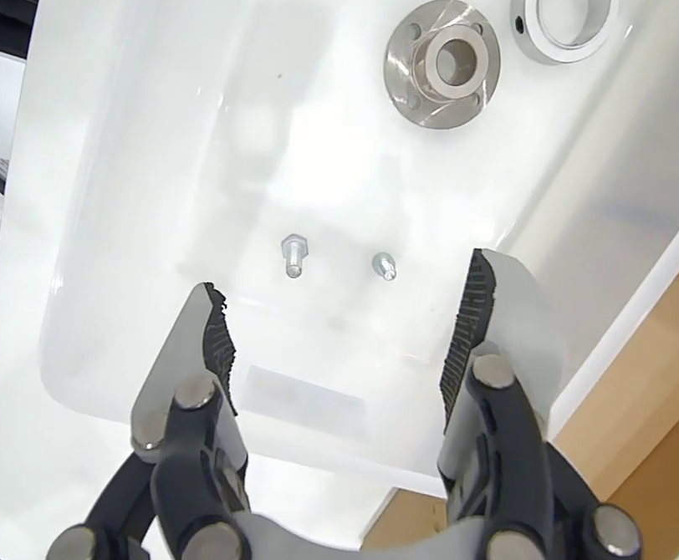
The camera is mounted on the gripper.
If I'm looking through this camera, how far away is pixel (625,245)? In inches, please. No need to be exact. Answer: Approx. 6 inches.
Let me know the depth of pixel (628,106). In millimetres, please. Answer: Approx. 201 millimetres.
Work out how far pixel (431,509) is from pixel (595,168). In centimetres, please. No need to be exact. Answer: Approx. 23 centimetres.
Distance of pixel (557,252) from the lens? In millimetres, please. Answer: Approx. 214 millimetres.
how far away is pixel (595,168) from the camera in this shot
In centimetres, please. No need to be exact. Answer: Approx. 21 centimetres.
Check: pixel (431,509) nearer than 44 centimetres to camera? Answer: Yes.
